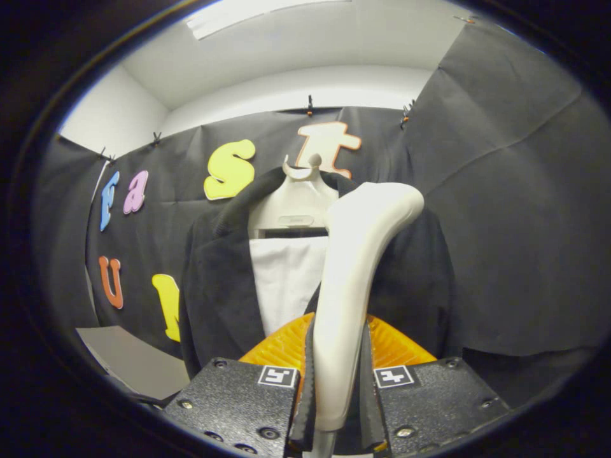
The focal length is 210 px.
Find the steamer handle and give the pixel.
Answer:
(345, 287)

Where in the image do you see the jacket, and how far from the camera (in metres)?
(217, 292), 0.217 metres

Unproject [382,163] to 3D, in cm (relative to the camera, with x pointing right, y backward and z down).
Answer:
(23.1, -57.2, -23.4)

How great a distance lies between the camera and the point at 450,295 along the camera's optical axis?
0.597 feet

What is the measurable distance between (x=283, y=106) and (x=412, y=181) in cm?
57.7

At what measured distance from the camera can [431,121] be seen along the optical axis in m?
0.365

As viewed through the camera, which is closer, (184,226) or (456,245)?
(456,245)

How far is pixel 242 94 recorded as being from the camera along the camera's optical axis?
708 millimetres

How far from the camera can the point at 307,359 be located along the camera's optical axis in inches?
3.06

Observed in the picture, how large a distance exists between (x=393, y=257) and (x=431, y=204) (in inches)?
10.31

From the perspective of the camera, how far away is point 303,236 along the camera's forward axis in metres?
0.257

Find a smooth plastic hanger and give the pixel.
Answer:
(297, 200)

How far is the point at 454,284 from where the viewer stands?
0.622 ft

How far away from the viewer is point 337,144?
567 mm

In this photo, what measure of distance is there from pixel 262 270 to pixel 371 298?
0.436 feet

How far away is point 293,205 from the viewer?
0.275 m

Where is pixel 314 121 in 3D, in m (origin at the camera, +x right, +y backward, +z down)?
(0.015, -0.628, -0.434)

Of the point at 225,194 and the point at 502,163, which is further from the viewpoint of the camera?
the point at 225,194

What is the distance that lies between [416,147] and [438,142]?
136 millimetres

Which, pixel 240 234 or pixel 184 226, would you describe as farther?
pixel 184 226
